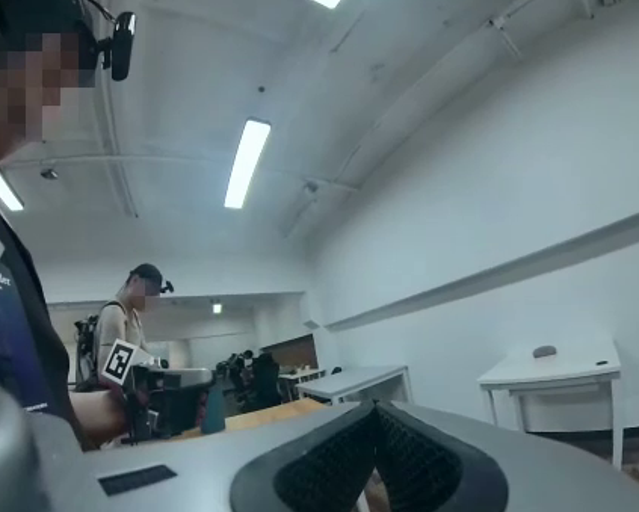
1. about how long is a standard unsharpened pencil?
a standard new pencil is about 19 cm long, or roughly 7.5 inches.
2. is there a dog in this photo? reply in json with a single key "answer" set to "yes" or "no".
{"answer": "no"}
3. I'd like to know the distance between point (327, 249) and the point seen at (544, 351). A rough figure will do. Reply in plain English.
From point (327, 249) to the point seen at (544, 351) it is 3.4 metres.
4. I need the actual distance from point (425, 194) to point (568, 302), not the on-screen one. A rough figure will do. Reply in plain English.
Measured in 3D, the distance from point (425, 194) to point (568, 302) is 1.7 metres.
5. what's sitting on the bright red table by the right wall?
the table is white, with a small grey object on it
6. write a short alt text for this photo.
two people in caps with head-mounted gear work in a white room with tables, seen from over a gripper.
7. Looking at this photo, what's the depth of point (166, 339)? A rough figure will do. Reply in plain English.
Point (166, 339) has a depth from the camera of 6.2 metres.
8. When you look at this picture and think about how far things are from the camera, which would you say is nearer, point (327, 249) or the point seen at (544, 351)? Reply in plain English.
The nearer to the camera, of point (327, 249) and the point seen at (544, 351), is the point seen at (544, 351).
